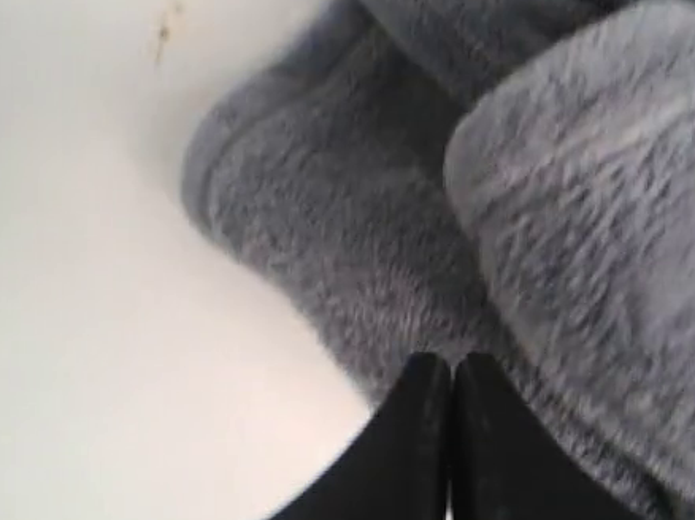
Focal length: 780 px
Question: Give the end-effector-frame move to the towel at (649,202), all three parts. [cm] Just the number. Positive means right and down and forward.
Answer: [3.2, -3.4, 1.8]

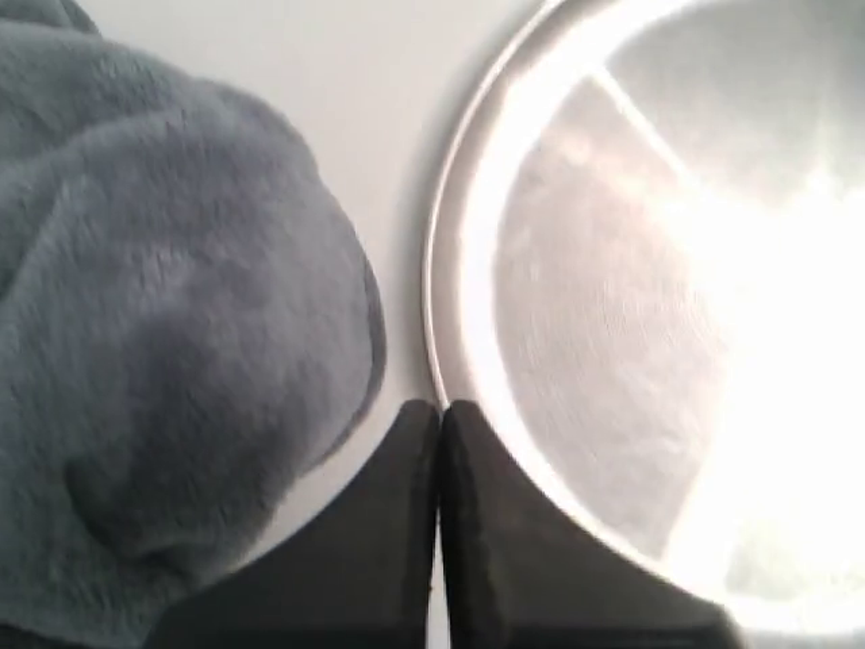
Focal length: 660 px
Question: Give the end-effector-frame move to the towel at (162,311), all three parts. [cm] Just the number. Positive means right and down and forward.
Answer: [-6.7, -1.3, 5.2]

